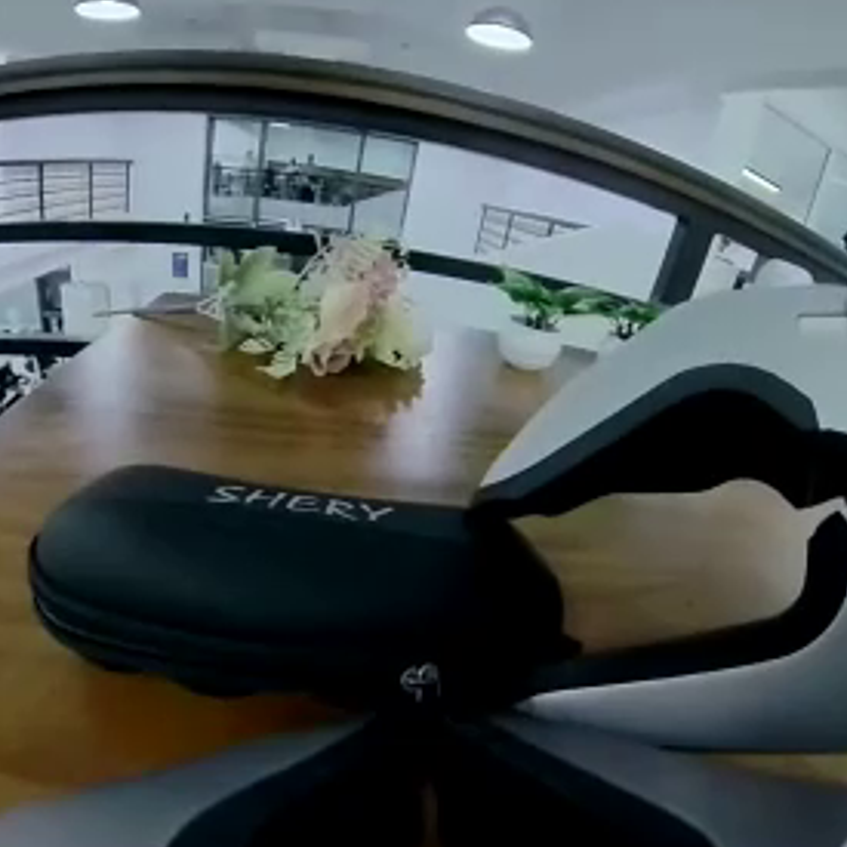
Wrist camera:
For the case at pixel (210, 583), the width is 0.051 m.
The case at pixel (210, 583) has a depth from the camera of 0.106 m.
